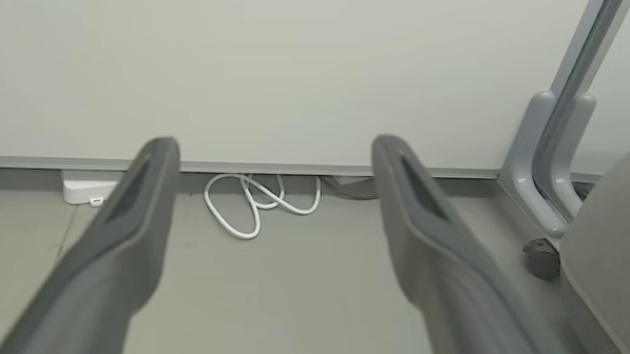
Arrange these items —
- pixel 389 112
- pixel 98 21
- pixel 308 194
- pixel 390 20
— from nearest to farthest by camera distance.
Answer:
pixel 98 21 → pixel 390 20 → pixel 389 112 → pixel 308 194

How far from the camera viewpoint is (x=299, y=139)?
0.821 meters

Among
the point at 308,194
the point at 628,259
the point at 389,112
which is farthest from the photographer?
the point at 308,194

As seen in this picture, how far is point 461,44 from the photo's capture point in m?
0.764

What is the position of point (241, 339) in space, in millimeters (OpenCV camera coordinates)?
(-92, 204, 669)

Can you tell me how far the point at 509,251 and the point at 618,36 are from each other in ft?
1.277

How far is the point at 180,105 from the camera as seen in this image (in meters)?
0.745

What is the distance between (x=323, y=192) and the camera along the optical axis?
92.9cm

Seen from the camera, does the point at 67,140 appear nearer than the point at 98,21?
No

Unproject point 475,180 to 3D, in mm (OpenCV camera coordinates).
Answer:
(320, 6, 1040)

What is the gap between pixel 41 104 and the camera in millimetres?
705

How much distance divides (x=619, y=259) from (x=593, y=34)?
0.389 m

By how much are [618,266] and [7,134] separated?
81.8cm

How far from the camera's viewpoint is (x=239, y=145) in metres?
0.809

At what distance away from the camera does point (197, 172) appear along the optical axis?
830 mm

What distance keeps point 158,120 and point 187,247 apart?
0.636 ft

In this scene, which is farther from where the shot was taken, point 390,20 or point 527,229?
point 527,229

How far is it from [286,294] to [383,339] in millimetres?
142

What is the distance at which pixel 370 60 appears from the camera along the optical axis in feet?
2.476

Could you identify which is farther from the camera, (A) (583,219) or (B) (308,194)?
(B) (308,194)

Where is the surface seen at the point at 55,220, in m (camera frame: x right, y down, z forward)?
(-0.391, 0.067, 0.769)

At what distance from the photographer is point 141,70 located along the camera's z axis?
69.9 centimetres

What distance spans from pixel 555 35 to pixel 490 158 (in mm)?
239
